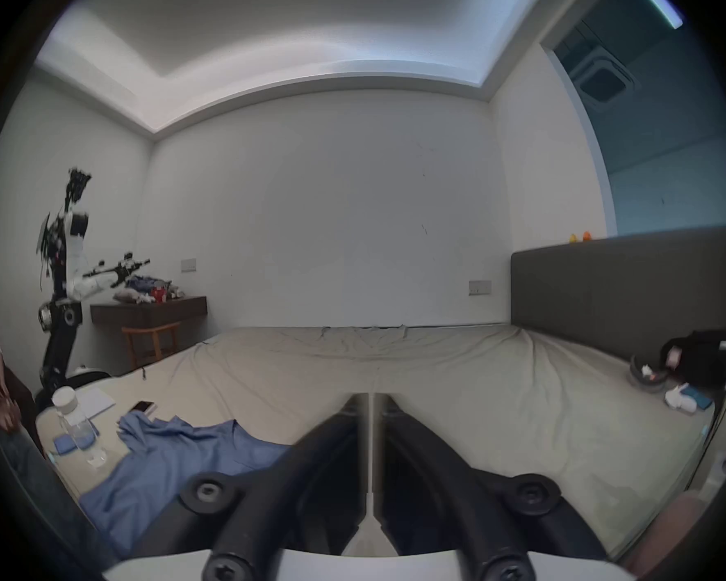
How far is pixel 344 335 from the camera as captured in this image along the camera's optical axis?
51.42 inches

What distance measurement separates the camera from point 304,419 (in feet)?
1.65

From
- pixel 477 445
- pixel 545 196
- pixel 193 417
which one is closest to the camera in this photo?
pixel 477 445

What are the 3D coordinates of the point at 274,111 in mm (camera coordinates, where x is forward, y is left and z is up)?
(1441, 728, 1439)

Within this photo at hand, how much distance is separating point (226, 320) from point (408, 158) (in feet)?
5.69

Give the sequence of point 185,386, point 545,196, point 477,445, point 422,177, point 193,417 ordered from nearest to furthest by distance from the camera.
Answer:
point 477,445 < point 193,417 < point 185,386 < point 545,196 < point 422,177

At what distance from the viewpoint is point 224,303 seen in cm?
152.5

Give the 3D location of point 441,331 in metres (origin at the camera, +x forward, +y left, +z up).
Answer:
(1.306, -0.461, -0.239)

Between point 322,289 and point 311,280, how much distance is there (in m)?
0.10

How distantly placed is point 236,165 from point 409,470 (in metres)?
2.00

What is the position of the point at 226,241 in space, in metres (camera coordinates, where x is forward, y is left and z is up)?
(1.500, 0.998, 0.355)

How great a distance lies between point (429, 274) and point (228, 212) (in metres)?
1.50

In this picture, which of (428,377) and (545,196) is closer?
(428,377)

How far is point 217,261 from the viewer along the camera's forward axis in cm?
150.9

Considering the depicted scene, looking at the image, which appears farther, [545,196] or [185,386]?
[545,196]

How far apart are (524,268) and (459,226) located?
1.687ft

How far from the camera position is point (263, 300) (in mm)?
1515

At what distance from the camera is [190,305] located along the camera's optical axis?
52.79 inches

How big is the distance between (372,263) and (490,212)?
0.92 meters

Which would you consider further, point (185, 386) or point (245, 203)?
point (245, 203)

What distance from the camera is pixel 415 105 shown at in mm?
1396

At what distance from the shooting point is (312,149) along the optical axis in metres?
1.45

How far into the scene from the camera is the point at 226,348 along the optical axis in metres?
1.02
